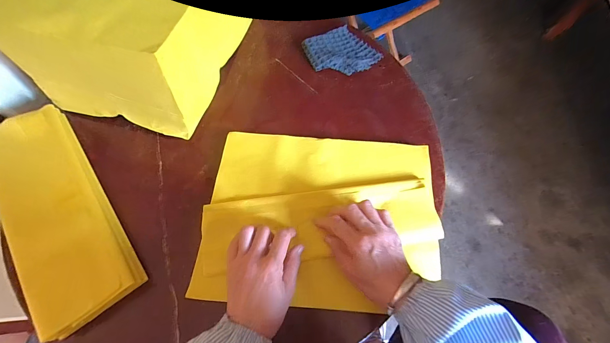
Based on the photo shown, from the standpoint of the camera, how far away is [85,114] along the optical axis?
505mm

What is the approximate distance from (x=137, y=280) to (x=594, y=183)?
1510 millimetres

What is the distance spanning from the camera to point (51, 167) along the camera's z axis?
16.13 inches

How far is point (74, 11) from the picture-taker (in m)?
0.34

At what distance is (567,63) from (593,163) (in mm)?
456

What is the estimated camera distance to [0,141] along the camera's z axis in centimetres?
42.1

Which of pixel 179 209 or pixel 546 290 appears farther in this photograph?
pixel 546 290

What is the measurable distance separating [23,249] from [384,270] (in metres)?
0.47

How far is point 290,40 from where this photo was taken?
1.990 feet

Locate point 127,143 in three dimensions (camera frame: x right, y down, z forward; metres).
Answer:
(-0.314, -0.050, 0.489)

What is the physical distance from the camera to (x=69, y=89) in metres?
0.46

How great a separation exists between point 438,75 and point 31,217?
1415mm

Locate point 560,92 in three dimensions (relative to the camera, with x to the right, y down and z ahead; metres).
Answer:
(1.111, -0.342, 1.199)

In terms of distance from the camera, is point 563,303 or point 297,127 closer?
point 297,127

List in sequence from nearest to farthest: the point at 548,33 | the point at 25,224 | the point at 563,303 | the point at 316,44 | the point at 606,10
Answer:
the point at 25,224
the point at 316,44
the point at 563,303
the point at 606,10
the point at 548,33

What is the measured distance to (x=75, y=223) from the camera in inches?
15.39

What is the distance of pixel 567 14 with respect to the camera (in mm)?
1225

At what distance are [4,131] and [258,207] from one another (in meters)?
0.42

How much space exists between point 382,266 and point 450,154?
2.863 ft

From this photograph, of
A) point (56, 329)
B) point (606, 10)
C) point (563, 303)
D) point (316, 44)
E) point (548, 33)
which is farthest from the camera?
point (548, 33)

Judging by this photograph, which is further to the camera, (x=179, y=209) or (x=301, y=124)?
(x=301, y=124)

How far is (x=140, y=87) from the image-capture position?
393 mm

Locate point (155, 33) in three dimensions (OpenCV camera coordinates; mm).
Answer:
(-185, -171, 342)
